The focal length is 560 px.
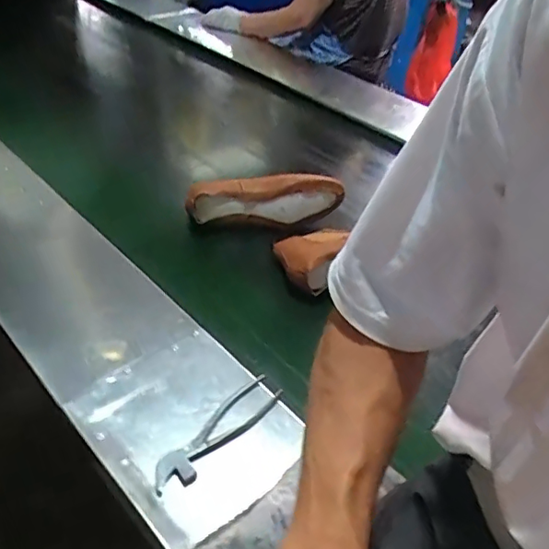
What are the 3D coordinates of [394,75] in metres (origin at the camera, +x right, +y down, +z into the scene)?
(0.540, -0.897, 2.520)

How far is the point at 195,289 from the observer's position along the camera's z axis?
94.2cm

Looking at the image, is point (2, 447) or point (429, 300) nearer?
point (429, 300)

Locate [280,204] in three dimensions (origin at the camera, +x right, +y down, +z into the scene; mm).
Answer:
(11, -130, 1051)

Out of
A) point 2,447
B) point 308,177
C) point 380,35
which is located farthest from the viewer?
point 380,35

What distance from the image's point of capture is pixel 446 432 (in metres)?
0.432

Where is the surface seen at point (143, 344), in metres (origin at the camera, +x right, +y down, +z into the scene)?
(-0.185, 0.098, 0.791)

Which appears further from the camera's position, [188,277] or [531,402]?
[188,277]

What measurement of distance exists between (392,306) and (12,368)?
1.195 m

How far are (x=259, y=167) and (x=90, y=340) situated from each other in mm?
2199

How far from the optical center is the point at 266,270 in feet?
3.221

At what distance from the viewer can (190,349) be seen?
2.620 feet

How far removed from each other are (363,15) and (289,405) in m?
1.460

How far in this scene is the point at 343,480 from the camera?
1.250 ft

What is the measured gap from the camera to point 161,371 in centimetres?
76.3

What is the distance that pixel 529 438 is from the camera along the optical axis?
30.8cm

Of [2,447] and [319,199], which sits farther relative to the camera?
[2,447]

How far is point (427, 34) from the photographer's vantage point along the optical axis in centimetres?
256.5

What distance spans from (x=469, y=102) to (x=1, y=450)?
4.619 ft

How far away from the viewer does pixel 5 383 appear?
134.8cm

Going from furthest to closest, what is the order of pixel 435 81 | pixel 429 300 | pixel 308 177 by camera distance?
1. pixel 435 81
2. pixel 308 177
3. pixel 429 300

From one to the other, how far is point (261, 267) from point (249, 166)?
1909 mm

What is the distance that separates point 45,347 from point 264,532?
1.326 feet
